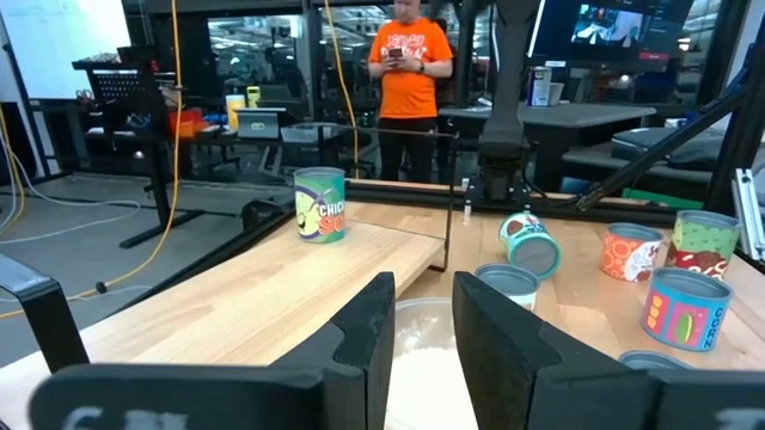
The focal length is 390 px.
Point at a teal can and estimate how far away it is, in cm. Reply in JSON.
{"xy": [319, 180], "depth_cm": 46.2}
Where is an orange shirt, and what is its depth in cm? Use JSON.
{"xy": [418, 36], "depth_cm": 221.3}
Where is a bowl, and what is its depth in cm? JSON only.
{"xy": [423, 314], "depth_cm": 37.6}
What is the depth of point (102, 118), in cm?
220.8
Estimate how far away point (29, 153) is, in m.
3.50
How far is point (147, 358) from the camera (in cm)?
28.7
